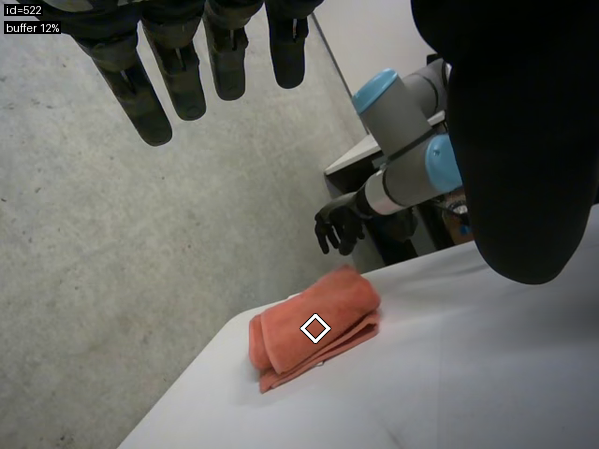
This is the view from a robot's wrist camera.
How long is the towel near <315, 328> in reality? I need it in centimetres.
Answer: Estimated 22.3 cm.
